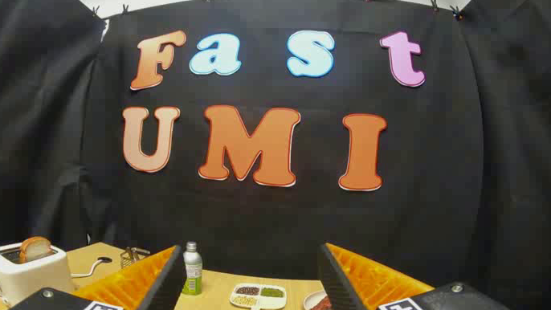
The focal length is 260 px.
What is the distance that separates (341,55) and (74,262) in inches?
52.59

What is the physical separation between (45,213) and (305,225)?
3.842 feet

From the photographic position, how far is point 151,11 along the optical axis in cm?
117.3

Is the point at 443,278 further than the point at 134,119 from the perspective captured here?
No

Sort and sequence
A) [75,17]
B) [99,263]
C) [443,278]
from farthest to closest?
1. [75,17]
2. [443,278]
3. [99,263]

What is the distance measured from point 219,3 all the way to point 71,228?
58.64 inches

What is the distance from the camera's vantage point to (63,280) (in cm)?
37.2

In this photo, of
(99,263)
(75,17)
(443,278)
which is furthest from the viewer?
(75,17)

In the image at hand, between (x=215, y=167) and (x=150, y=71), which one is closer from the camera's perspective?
(x=215, y=167)

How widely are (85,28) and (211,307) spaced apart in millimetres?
1723

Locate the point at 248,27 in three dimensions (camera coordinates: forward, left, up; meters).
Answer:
(1.044, 0.111, 0.651)

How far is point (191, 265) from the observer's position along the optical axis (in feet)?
2.101

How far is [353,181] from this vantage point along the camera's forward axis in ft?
3.002

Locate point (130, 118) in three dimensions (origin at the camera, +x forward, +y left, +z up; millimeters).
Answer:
(1095, 680, 192)

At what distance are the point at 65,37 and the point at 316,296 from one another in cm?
177.2

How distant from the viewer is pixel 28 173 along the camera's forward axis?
30.80 inches

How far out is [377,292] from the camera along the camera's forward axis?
9.1 cm

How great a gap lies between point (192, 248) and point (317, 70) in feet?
2.764

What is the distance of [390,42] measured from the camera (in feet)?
3.063

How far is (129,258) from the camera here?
627mm

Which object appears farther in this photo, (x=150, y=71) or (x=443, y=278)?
(x=150, y=71)

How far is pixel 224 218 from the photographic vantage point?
3.202 feet

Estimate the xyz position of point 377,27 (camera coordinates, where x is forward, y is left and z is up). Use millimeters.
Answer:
(946, -455, 615)
